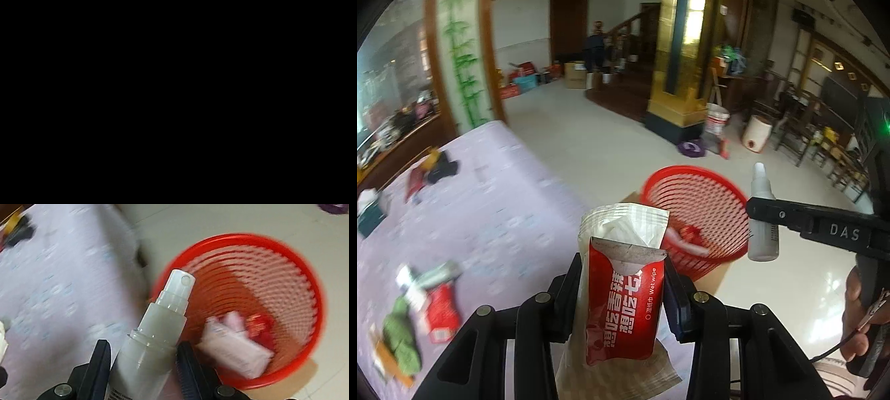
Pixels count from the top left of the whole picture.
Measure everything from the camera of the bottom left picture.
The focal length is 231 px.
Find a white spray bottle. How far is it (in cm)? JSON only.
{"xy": [145, 357], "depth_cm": 10.4}
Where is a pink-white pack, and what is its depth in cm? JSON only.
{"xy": [236, 354], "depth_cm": 32.2}
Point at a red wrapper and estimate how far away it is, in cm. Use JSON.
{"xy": [260, 323], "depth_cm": 34.7}
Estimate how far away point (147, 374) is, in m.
0.10
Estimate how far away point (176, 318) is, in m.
0.11
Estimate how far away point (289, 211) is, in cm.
130.1
